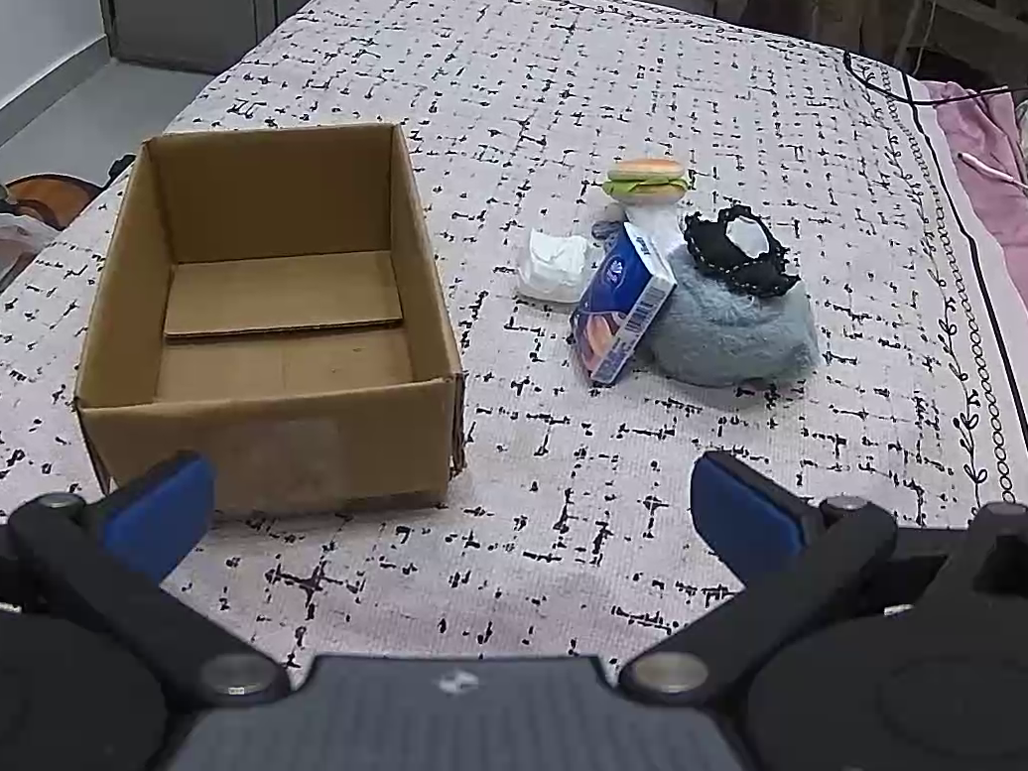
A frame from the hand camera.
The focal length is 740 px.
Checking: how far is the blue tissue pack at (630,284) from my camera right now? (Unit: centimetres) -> around 36.9 cm
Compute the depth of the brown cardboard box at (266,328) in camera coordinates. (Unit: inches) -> around 16.2 in
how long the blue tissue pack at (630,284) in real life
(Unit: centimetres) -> around 7.4 cm
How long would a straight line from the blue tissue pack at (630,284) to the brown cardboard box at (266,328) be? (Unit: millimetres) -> around 203 mm
